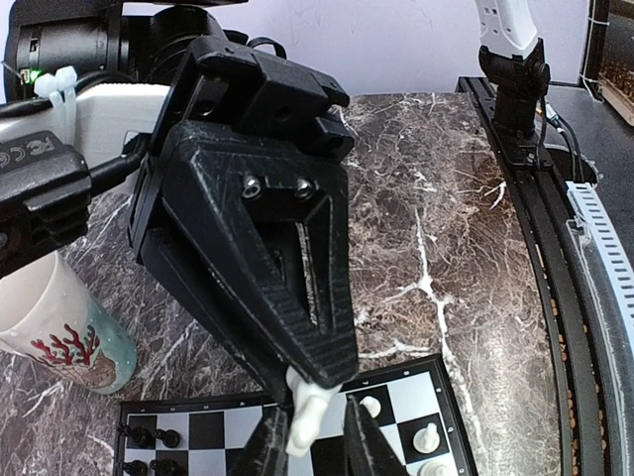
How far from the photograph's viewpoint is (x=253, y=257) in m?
0.090

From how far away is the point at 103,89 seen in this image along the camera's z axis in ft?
0.287

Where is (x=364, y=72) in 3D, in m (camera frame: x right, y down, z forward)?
(0.111, -0.332, 0.620)

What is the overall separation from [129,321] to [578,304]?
46.3 centimetres

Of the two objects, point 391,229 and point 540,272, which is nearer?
point 540,272

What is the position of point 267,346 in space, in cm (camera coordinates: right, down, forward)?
(-1.4, 3.7, 11.2)

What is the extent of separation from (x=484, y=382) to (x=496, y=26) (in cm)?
36.9

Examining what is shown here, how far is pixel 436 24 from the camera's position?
522mm

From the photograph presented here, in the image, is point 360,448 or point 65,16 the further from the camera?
point 65,16

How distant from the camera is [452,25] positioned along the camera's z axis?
0.517 metres

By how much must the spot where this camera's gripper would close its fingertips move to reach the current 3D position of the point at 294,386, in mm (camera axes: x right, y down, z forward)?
(-7, -10, 3)

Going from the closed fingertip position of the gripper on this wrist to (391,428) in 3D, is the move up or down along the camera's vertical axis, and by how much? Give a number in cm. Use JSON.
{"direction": "down", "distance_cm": 7.8}

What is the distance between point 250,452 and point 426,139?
0.471 metres

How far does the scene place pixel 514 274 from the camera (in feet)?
0.935

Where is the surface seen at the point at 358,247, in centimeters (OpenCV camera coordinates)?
(5.1, 0.8, 34.8)

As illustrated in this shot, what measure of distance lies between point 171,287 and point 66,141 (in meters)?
0.063

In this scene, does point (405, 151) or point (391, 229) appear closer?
point (391, 229)

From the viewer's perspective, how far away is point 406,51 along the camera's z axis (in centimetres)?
57.3

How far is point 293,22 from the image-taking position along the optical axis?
556 mm

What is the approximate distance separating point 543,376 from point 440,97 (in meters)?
0.487

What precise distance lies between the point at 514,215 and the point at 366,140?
0.240 m

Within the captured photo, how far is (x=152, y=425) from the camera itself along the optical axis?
9.33 inches

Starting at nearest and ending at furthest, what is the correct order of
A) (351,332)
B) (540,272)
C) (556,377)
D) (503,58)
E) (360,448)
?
(360,448)
(351,332)
(556,377)
(540,272)
(503,58)

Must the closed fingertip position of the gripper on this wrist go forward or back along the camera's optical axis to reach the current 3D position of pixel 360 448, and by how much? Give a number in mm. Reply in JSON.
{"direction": "back", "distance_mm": 22}

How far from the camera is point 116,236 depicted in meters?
0.449

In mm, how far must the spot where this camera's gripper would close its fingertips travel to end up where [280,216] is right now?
66

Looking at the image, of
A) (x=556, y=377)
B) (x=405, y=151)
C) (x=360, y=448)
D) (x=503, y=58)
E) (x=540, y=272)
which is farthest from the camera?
(x=405, y=151)
